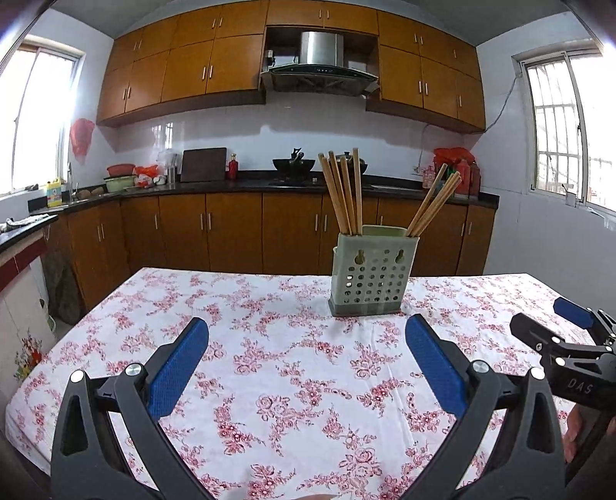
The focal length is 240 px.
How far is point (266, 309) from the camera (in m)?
0.39
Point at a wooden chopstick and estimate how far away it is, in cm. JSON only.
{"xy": [428, 197], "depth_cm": 30.7}
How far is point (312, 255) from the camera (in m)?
1.57
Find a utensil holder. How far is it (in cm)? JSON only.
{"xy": [373, 264], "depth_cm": 35.3}
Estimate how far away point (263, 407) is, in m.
0.20
